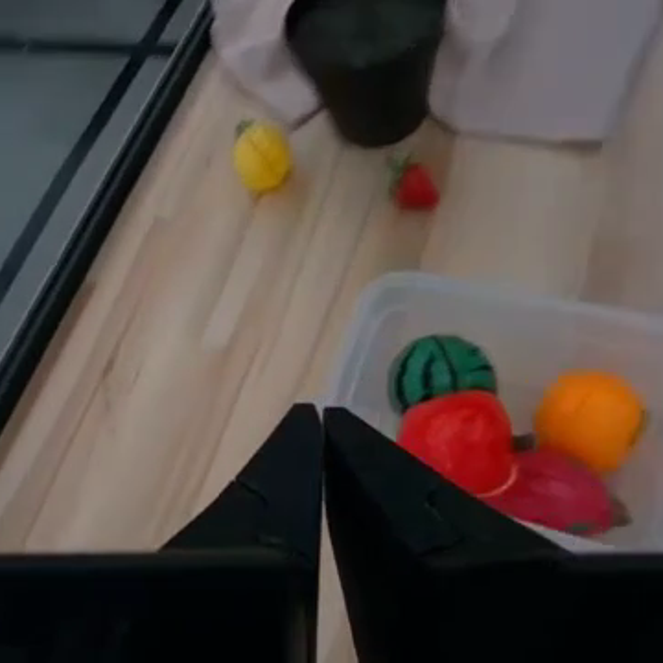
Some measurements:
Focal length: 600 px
How wide must the gripper open to fit around the yellow fruit seen at x=260, y=144?
A. 2.7 cm
B. 1.6 cm
C. 4.5 cm
C.

Can you tell me whether the orange seen at x=588, y=420 or the strawberry seen at x=413, y=186 is closer to the camera?
A. the orange
B. the strawberry
A.

Please compare the green striped ball seen at x=441, y=367 and the yellow fruit seen at x=260, y=144 and say which is nearer to the camera.
A. the yellow fruit
B. the green striped ball
B.

Tell me how far into the scene the plant pot seen at x=363, y=43 sits, measured from the camera.
A. 13.5 cm
B. 43.1 cm
C. 24.2 cm
B.

